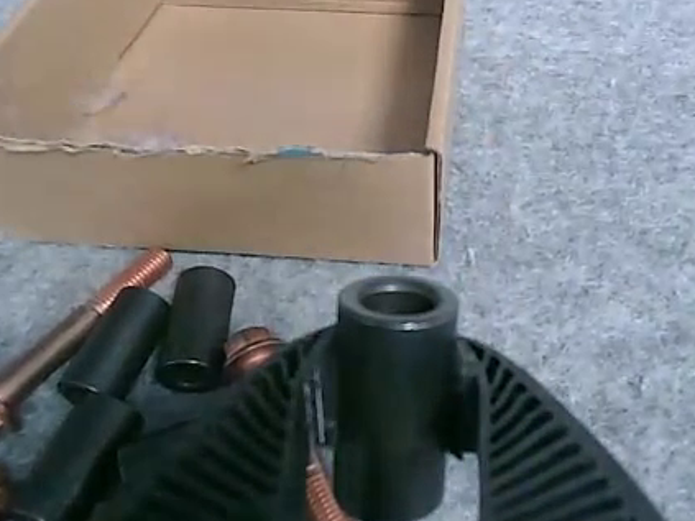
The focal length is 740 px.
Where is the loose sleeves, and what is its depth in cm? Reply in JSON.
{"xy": [194, 327], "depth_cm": 21.3}
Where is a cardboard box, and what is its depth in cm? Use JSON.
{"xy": [197, 201], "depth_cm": 22.5}
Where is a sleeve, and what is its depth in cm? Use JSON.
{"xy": [378, 424], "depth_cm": 11.7}
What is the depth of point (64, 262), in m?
0.248
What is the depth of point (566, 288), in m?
0.239
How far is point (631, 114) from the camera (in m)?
0.297
